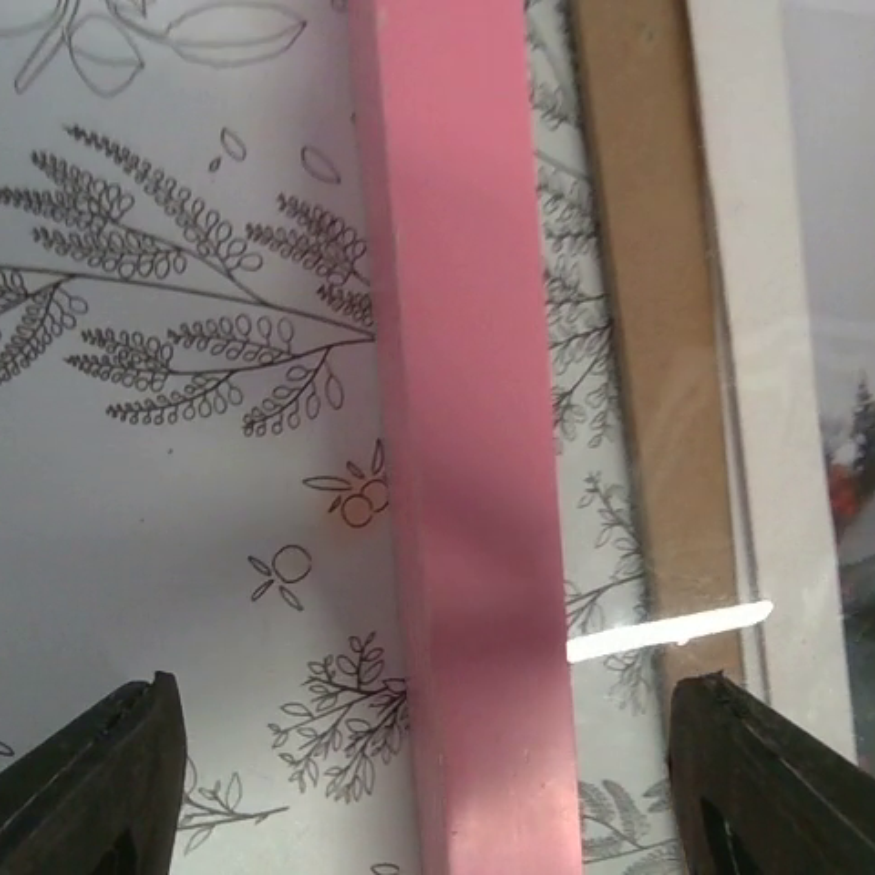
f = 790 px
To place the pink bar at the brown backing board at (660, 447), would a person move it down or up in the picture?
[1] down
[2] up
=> [1]
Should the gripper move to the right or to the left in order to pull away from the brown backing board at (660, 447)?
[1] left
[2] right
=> [1]
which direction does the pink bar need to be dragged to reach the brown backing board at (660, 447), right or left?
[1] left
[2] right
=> [2]
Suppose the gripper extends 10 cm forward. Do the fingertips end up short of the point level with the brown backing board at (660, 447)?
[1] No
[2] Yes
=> [1]
